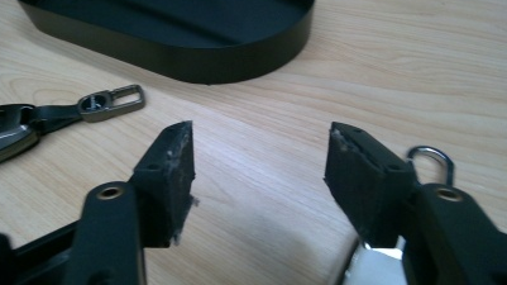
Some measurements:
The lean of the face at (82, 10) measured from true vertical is 89°.
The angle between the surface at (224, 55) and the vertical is 1°.
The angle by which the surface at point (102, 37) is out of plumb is 1°.
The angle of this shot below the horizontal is 54°.
